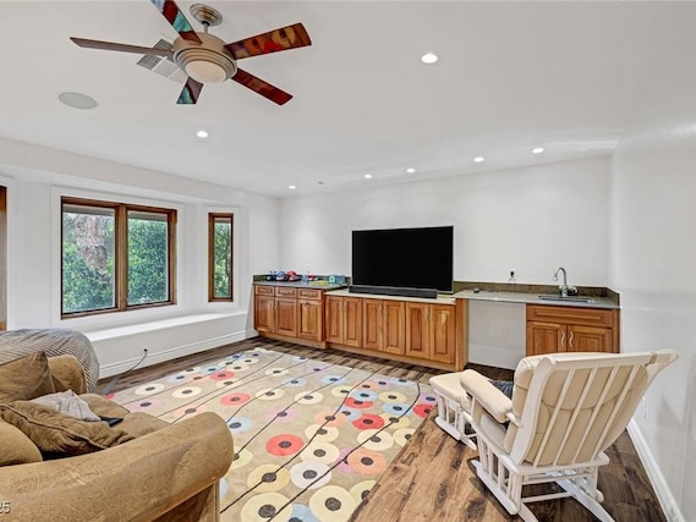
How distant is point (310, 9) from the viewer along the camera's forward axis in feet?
4.89

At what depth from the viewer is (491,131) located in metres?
3.00

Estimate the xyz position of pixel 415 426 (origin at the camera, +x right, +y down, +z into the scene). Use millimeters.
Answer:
(548, 1364, 2855)

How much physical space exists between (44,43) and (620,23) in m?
2.80

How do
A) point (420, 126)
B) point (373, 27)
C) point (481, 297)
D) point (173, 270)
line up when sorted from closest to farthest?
point (373, 27) < point (420, 126) < point (481, 297) < point (173, 270)

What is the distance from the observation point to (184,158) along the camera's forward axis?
366 cm

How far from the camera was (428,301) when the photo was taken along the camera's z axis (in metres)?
4.24

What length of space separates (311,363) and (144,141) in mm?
3116

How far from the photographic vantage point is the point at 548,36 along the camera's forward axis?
5.64ft

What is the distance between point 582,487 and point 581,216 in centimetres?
286

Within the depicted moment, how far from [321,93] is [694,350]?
2452mm

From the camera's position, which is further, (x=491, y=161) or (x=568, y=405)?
(x=491, y=161)

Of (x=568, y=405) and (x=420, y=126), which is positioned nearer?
(x=568, y=405)

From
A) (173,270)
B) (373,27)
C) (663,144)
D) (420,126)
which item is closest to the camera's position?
(373,27)

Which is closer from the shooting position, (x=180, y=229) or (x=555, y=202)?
(x=555, y=202)

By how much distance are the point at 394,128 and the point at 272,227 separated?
3.72m

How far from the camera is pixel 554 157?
12.6 feet

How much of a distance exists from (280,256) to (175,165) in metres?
2.70

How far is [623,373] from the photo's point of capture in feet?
5.50

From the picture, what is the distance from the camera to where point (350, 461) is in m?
2.34

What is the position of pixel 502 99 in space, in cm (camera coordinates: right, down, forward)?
(105, -110, 239)

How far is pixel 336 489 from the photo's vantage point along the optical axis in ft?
6.76

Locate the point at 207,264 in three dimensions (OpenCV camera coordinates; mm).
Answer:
(-2302, 61, 5468)
